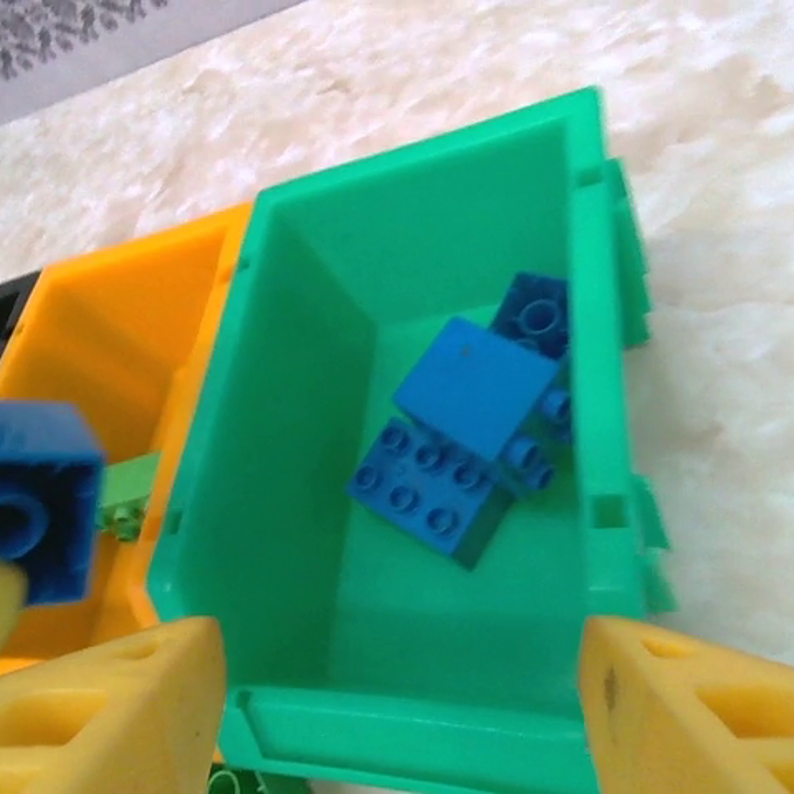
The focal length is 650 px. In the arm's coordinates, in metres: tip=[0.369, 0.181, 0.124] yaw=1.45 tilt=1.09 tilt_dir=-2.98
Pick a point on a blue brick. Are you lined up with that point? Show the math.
Blue brick: pixel (4, 478)
Going straight down, the gripper lands at: (547, 708)
Offset right in the image ≈ -0.069 m
Offset up in the image ≈ 0.033 m
Image right, in the arm's axes = (cos(yaw), sin(yaw)) = (cos(1.45), sin(1.45)) = (0.121, 0.993)
Image up, in the arm's axes = (-sin(yaw), cos(yaw)) = (-0.993, 0.121)
Move = offset right × image right + offset up × image up = -0.069 × (0.121, 0.993) + 0.033 × (-0.993, 0.121) = (-0.041, -0.065) m
New position = tip + move = (0.369, 0.181) + (-0.041, -0.065) = (0.328, 0.116) m
Length of the move = √((-0.041)² + (-0.065)²) = 0.077 m
Lined up (within 0.02 m)? 0.077 ≥ 0.02, so no
